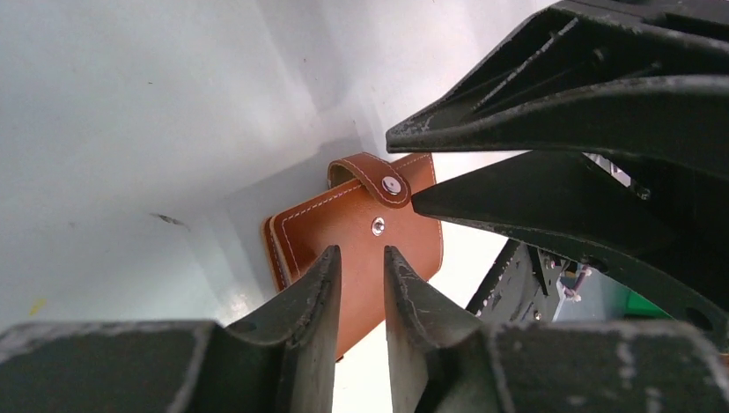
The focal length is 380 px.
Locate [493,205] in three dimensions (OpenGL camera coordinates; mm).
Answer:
(53, 0, -155)

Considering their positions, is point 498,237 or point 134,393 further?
point 498,237

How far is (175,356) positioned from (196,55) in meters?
0.139

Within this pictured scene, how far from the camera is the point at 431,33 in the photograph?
26.0 cm

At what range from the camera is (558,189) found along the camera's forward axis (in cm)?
14.6

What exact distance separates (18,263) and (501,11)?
38.1cm

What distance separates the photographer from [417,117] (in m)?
0.160

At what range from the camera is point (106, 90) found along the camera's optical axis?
0.398 feet

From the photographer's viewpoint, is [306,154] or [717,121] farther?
[306,154]

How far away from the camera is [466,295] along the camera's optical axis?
285 mm

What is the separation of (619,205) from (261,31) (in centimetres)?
15.6

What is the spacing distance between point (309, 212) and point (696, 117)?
0.389 ft

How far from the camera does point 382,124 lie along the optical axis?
0.220 m

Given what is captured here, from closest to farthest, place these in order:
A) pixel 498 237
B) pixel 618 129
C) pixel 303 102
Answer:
pixel 618 129, pixel 303 102, pixel 498 237

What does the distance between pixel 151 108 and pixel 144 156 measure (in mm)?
17

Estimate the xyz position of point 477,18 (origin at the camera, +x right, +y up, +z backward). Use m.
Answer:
(0.093, 0.155, -0.310)

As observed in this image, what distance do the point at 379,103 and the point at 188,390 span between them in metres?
0.203

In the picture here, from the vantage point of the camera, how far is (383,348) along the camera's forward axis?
0.216 meters

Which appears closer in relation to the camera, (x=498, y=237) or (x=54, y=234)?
(x=54, y=234)

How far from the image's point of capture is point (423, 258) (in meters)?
0.209

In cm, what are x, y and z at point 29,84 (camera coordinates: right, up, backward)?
(-9.6, 3.5, -10.8)

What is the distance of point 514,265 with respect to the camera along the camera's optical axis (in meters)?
0.346

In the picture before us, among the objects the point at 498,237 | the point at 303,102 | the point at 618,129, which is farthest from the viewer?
the point at 498,237
